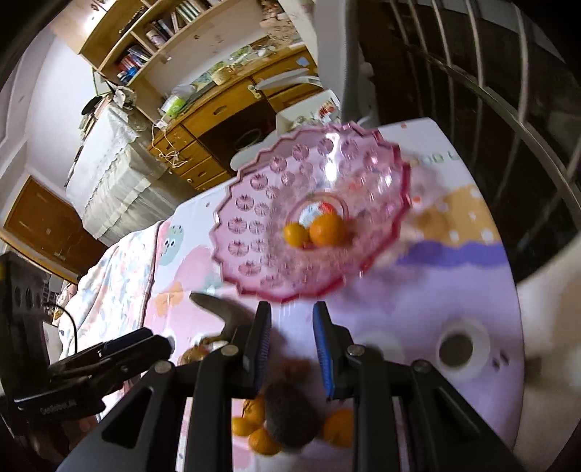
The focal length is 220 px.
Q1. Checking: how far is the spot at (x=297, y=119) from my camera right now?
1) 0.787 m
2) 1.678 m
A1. 1

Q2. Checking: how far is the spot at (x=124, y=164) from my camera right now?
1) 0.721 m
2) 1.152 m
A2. 2

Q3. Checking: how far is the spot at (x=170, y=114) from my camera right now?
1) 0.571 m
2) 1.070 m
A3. 2

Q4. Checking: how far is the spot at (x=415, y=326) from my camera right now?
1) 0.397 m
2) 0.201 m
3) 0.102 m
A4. 2

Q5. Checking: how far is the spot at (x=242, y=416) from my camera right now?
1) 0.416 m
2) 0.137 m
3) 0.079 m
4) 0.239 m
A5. 4

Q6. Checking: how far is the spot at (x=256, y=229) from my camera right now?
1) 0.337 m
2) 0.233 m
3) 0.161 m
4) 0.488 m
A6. 1

